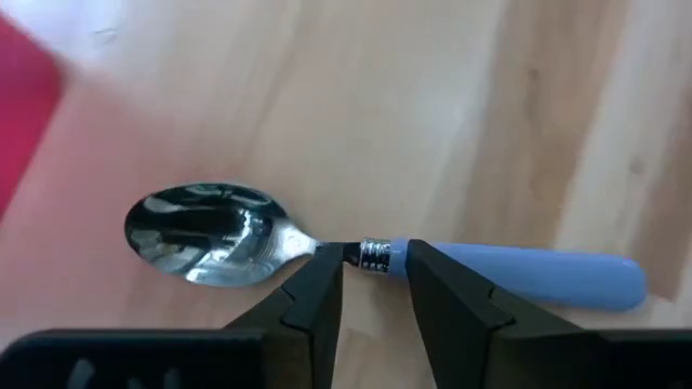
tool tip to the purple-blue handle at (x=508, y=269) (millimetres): 39
